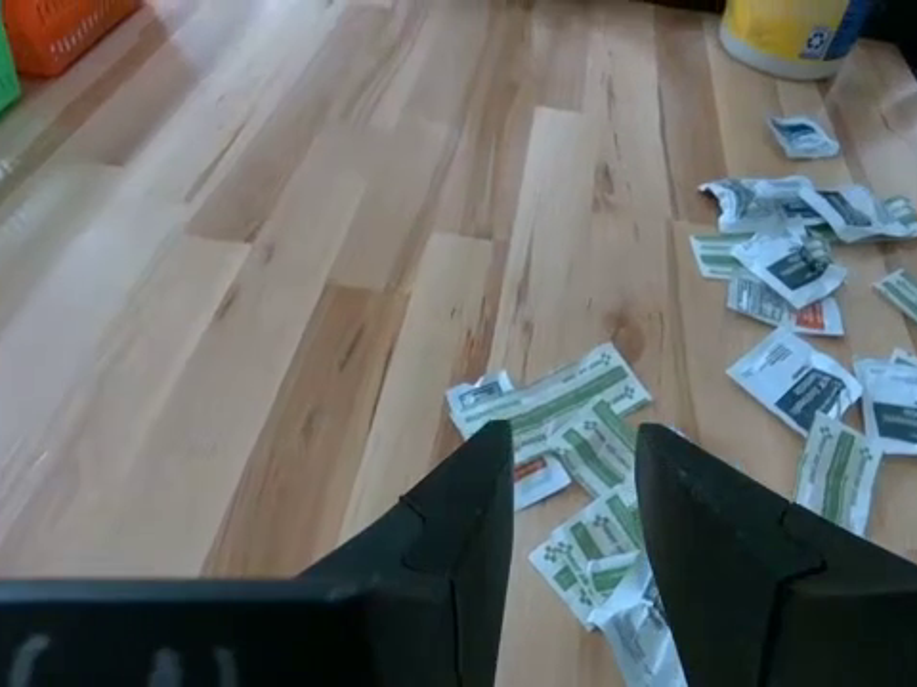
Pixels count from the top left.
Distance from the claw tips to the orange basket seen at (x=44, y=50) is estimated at 449 mm.
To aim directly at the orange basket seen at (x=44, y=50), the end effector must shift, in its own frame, up.
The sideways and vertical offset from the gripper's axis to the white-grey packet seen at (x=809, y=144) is 186 mm to the right and 43 mm up.
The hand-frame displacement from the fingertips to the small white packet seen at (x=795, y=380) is 119 mm to the right, 61 mm down and 178 mm forward.
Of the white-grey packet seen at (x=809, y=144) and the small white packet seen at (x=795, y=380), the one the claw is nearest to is the small white packet.
